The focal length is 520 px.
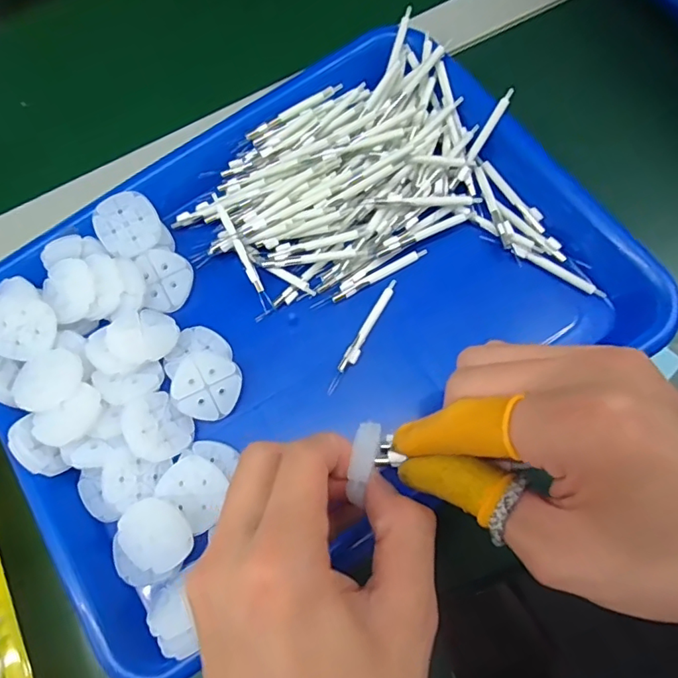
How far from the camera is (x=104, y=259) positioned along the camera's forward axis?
28.4 centimetres

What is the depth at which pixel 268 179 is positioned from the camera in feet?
0.99

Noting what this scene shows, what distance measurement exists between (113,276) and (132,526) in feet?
0.44

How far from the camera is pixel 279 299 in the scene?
29.7 cm

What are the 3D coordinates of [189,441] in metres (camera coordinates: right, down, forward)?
(-0.079, 0.054, 0.267)

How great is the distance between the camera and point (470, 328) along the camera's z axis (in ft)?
0.97

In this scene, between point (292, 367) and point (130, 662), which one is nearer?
point (130, 662)

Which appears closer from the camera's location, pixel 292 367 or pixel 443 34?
pixel 292 367

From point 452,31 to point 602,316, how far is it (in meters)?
0.29

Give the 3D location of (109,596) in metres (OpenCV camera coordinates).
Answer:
(-0.110, 0.124, 0.240)

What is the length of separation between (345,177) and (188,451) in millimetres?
171

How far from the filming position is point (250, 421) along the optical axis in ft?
0.91

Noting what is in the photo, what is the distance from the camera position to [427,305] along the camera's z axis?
0.29 meters

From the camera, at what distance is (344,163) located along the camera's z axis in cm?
30.2

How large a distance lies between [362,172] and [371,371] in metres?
0.11

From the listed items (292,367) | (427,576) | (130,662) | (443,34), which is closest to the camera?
(427,576)

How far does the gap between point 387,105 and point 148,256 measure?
165mm

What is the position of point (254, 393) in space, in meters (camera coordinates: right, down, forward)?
(-0.047, 0.030, 0.283)

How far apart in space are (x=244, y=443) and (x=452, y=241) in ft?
0.54

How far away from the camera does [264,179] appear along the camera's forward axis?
302 millimetres

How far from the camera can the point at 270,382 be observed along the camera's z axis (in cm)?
28.6

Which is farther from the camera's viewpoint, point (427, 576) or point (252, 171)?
point (252, 171)

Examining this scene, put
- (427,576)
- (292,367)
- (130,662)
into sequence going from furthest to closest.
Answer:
(292,367), (130,662), (427,576)
